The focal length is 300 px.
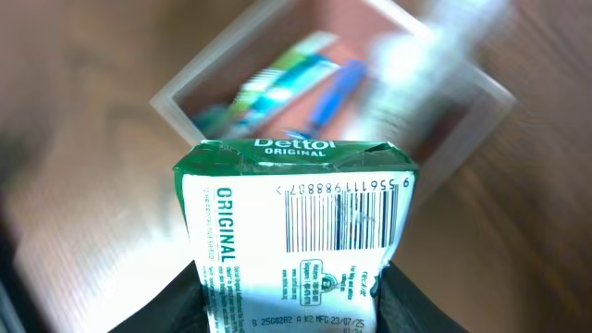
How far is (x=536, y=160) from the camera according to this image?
0.303 metres

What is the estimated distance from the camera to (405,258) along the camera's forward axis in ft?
0.935

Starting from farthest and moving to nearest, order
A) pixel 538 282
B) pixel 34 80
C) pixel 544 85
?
pixel 34 80 → pixel 544 85 → pixel 538 282

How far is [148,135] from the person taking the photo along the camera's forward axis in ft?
1.059

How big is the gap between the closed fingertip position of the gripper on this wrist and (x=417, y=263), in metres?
0.231

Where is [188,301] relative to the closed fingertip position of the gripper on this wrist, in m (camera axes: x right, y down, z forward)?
(-0.022, -0.006, -0.033)

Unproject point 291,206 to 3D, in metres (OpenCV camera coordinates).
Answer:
(0.000, 0.009, 0.062)

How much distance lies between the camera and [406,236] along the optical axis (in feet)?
0.952

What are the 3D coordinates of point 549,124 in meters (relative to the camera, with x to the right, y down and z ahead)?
(0.269, -0.043, 0.312)

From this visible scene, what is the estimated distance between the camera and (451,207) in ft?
0.969

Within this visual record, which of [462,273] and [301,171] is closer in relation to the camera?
[301,171]

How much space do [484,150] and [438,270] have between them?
132 mm

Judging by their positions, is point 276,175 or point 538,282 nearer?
point 276,175

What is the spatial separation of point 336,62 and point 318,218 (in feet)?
0.973

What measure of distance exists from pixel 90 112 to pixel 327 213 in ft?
1.191

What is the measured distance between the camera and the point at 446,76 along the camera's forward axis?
0.329 metres

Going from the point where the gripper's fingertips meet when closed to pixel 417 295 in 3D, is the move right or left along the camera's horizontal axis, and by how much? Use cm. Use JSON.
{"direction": "right", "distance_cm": 2.6}

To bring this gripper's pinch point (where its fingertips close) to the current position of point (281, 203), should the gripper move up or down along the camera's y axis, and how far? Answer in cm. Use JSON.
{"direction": "up", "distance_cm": 2.7}

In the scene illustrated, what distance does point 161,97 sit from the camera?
333mm

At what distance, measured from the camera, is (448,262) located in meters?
0.283

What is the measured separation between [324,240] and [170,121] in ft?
0.996

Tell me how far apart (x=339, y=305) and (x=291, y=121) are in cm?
26.1

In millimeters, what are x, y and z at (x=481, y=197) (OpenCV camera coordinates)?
(187, 32, 296)

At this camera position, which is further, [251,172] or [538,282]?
[538,282]

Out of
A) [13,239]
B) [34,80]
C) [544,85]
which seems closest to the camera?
[13,239]

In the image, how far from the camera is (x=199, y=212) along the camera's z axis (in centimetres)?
6.2

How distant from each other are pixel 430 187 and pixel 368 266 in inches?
10.37
